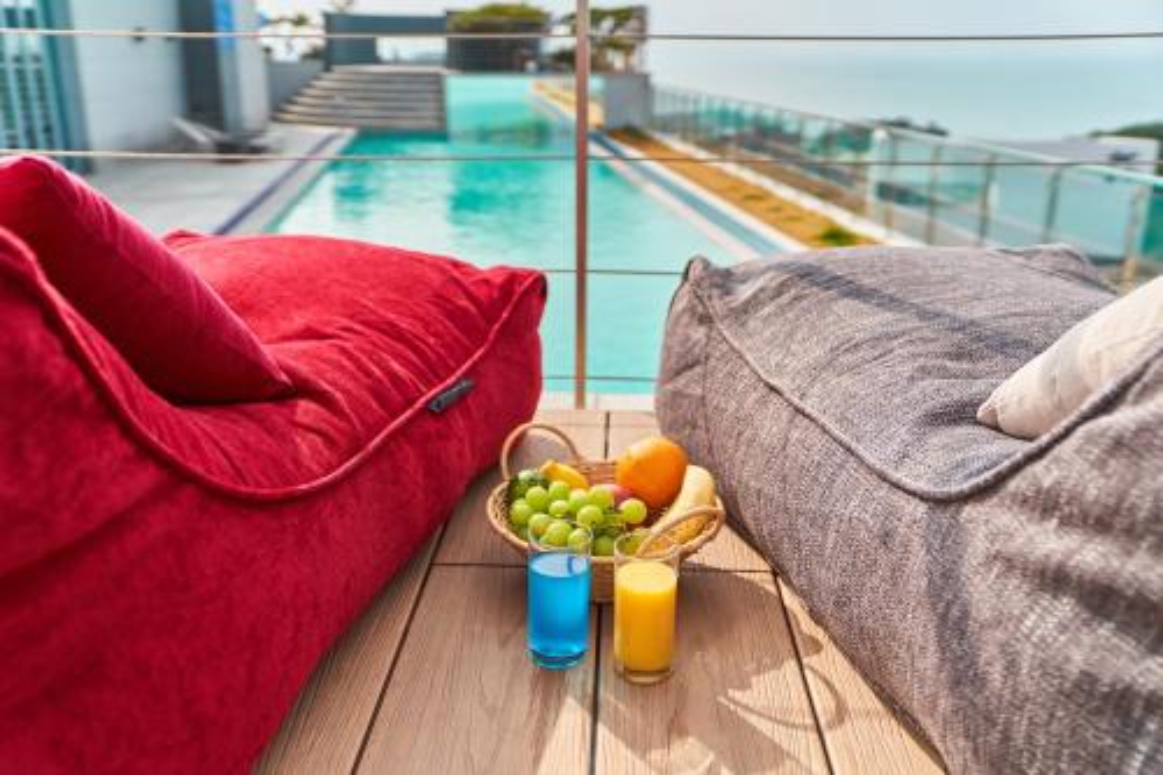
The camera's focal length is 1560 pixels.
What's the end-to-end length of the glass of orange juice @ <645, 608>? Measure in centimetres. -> The overall length of the glass of orange juice @ <645, 608> works out to 13 cm.
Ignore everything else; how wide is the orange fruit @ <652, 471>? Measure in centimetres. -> The span of the orange fruit @ <652, 471> from edge to edge is 7 cm.
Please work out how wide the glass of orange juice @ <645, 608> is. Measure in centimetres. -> The span of the glass of orange juice @ <645, 608> from edge to edge is 5 cm.
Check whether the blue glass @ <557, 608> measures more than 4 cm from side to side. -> Yep
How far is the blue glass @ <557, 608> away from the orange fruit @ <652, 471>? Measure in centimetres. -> The distance of the blue glass @ <557, 608> from the orange fruit @ <652, 471> is about 26 cm.
